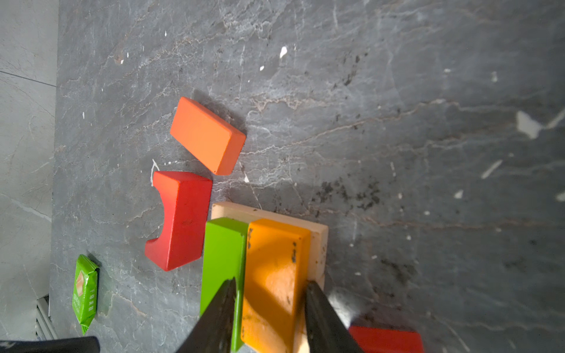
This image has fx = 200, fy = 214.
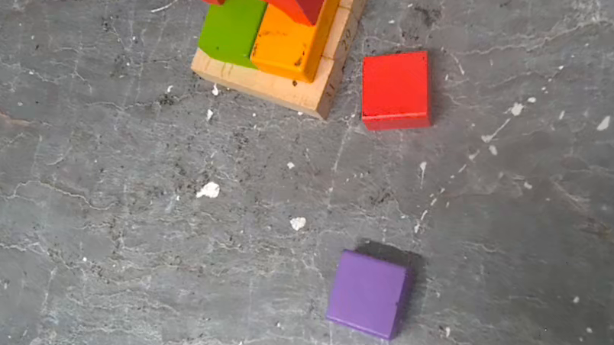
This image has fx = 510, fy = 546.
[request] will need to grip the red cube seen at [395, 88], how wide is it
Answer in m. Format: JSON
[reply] {"result_m": 0.031}
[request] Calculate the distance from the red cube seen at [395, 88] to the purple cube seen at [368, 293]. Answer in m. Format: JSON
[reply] {"result_m": 0.086}
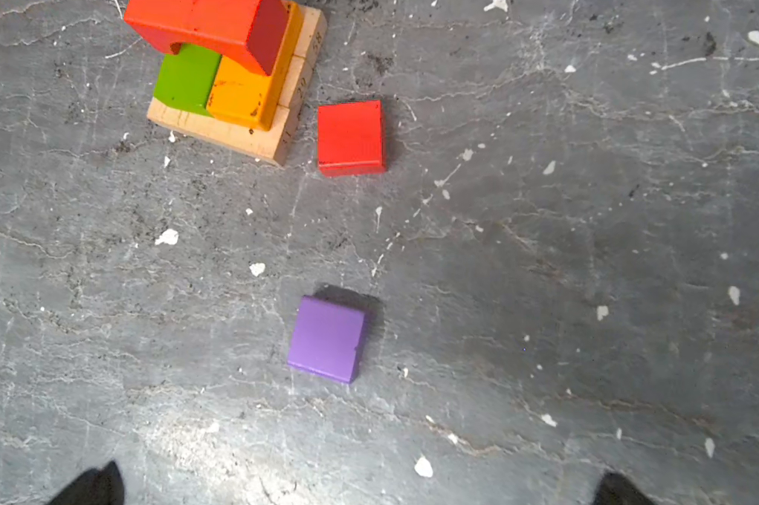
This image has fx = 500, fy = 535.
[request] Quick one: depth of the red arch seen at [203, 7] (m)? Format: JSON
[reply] {"result_m": 0.208}
